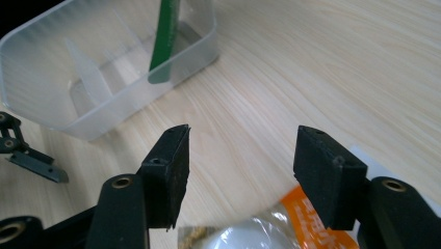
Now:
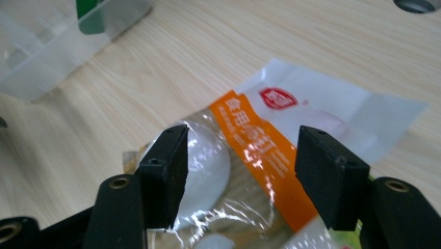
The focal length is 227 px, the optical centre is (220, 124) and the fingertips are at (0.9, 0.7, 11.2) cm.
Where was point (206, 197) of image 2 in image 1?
out of view
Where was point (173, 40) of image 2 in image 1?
[238, 99]
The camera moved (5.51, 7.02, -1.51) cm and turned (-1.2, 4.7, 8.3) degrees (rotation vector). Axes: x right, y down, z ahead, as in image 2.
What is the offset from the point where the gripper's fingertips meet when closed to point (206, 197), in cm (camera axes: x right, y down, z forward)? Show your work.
In image 1: out of view, so can't triangulate
Depth by eye ≈ 15.6 cm
Right of the camera = (x - centre x) × depth / focal length = (206 - 220) × 15.6 / 227 = -1.0 cm
Down from the camera = (y - centre y) × depth / focal length = (197 - 124) × 15.6 / 227 = 5.0 cm
Offset = (right, down, depth) - fingertips = (-1.0, 5.0, 15.6) - (0.9, 0.7, 11.2) = (-1.9, 4.3, 4.4) cm
Between the fingers? no
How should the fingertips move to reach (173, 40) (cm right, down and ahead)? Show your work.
In image 1: (238, 99)
Lens distortion: small
With the camera's turn undone = (238, 99) rotated by (1.2, -4.7, -8.3) degrees = (215, 93)
Shift in y = 93 - 40 = 53 px
Pixels from centre = 93 - 124 = -31 px
Depth = (focal length × move down - pixels from centre × move ahead) / shift = (227 × 7.02 - (-31) × (-1.51)) / 53 = (1593.54 - 46.81) / 53 = 1546.73 / 53 = 29.2 cm
Right of the camera = (x - centre x) × depth / focal length = (173 - 220) × 29.2 / 227 = -6.0 cm
Down from the camera = (y - centre y) × depth / focal length = (40 - 124) × 29.2 / 227 = -10.8 cm
Offset = (right, down, depth) - fingertips = (-6.0, -10.8, 29.2) - (0.9, 0.7, 11.2) = (-6.9, -11.5, 18.0) cm
Between the fingers? no
